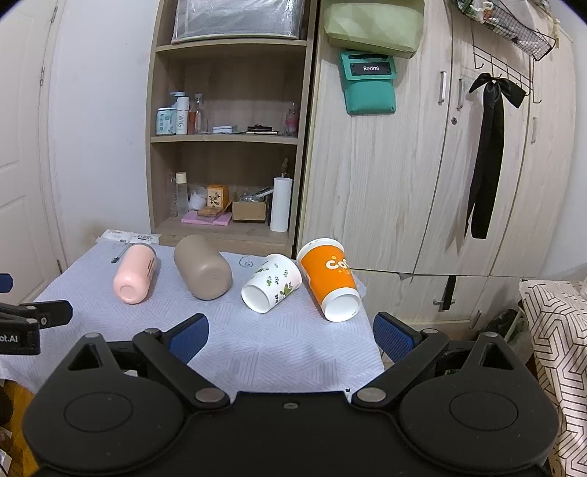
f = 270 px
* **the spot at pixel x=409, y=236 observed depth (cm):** 78.6
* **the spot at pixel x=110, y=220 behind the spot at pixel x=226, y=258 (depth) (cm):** 65.5
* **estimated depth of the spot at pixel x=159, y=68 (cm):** 65.0
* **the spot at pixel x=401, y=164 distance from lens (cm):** 68.9
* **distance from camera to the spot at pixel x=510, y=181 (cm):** 69.6
